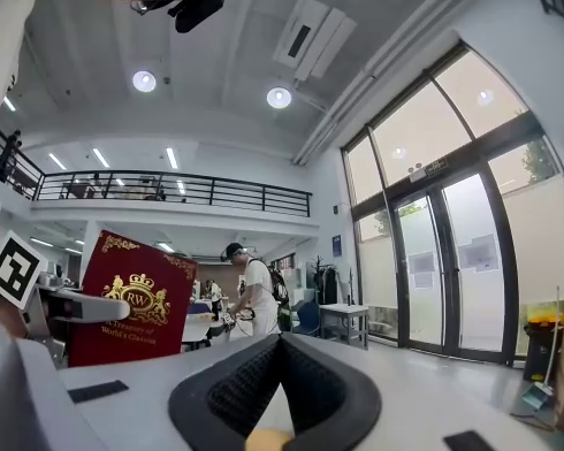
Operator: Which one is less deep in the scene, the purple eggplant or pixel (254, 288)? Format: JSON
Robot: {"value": null}
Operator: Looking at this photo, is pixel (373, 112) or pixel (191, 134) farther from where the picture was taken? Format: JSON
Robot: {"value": "pixel (191, 134)"}
